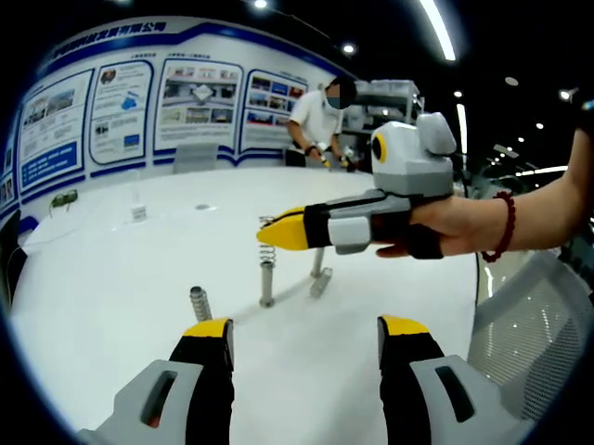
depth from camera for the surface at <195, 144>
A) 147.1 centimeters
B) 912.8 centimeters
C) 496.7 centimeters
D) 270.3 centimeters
A) 147.1 centimeters
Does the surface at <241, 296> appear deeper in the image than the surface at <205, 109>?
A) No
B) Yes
A) No
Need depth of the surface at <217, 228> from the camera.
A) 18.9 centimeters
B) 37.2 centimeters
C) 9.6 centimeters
B) 37.2 centimeters
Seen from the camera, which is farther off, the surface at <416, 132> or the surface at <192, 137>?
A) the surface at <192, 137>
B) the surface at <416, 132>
A) the surface at <192, 137>
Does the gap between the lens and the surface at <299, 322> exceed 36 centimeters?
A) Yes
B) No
B) No
